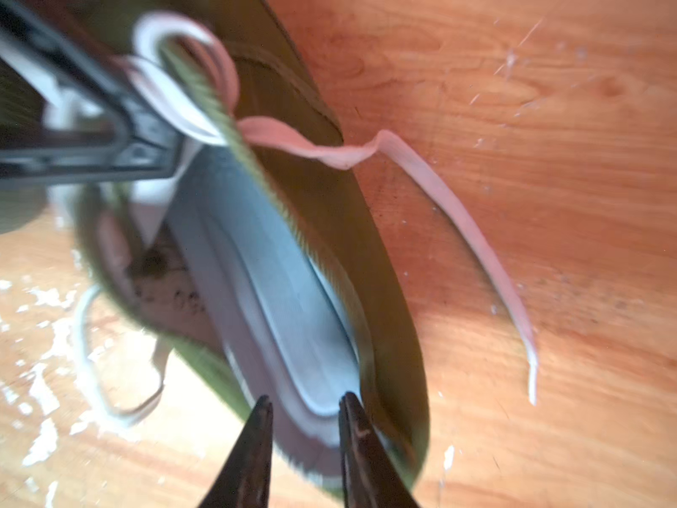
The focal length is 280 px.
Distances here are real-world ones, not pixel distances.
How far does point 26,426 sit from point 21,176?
0.709 feet

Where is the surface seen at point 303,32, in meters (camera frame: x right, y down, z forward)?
(-0.019, -0.106, 0.143)

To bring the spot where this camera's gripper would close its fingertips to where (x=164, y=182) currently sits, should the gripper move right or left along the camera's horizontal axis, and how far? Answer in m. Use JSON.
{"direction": "left", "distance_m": 0.043}

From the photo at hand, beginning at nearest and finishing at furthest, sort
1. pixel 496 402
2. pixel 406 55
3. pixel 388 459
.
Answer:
pixel 388 459, pixel 406 55, pixel 496 402

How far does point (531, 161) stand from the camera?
0.15 metres

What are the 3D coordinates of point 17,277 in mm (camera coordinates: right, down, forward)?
(-205, 14, 160)

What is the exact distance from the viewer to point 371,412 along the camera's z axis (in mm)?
101

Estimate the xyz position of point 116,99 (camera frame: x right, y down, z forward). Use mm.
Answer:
(-52, -34, 61)

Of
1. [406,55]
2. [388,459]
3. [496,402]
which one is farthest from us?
[496,402]

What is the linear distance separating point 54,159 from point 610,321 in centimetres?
23.2

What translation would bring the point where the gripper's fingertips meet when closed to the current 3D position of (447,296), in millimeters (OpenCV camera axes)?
(66, -28, 62)

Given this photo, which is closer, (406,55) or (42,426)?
(406,55)

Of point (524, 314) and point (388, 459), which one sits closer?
point (388, 459)

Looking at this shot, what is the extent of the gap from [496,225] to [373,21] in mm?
114

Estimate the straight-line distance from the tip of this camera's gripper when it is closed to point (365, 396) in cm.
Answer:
1.9

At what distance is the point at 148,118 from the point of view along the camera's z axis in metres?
0.07

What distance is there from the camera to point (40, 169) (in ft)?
0.20

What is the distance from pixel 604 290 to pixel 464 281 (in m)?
0.07

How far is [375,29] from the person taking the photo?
0.469ft

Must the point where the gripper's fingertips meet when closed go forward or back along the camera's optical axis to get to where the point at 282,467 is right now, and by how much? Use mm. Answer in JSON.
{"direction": "forward", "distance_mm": 75}

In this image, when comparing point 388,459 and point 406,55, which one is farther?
point 406,55

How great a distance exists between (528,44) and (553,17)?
15 mm

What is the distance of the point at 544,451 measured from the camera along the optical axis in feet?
0.55

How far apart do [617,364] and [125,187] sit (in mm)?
230

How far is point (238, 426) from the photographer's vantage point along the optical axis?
16.9cm

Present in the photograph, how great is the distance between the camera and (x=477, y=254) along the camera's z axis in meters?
0.15

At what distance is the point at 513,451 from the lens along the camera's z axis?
0.549ft
